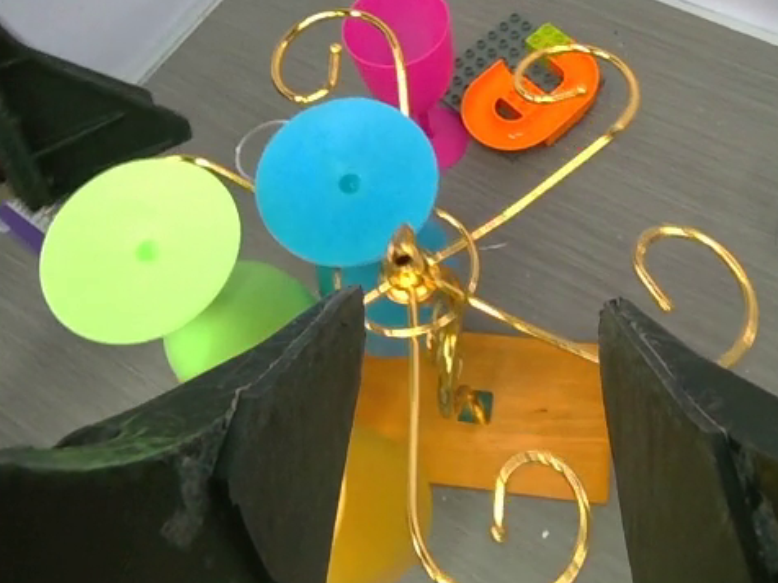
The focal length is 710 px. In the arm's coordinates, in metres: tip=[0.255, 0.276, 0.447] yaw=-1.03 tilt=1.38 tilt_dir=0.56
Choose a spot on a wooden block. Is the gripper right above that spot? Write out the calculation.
Wooden block: pixel (540, 381)
Where the gripper would land: (543, 525)
Offset right in the picture ~ 0.002 m
Offset up in the picture ~ 0.104 m
Picture right, in the arm's axes = (cos(yaw), sin(yaw)) = (cos(-1.03), sin(-1.03)) = (0.515, -0.857)
Picture up, in the arm's axes = (-sin(yaw), cos(yaw)) = (0.857, 0.515)
Move = offset right * picture right + offset up * picture up = 0.002 * (0.515, -0.857) + 0.104 * (0.857, 0.515) = (0.090, 0.052) m
Goal = tip + move = (0.255, 0.276) + (0.090, 0.052) = (0.345, 0.328) m
Length of the move = sqrt(0.090**2 + 0.052**2) = 0.104 m
Lined up (within 0.02 m)? 0.104 >= 0.02, so no
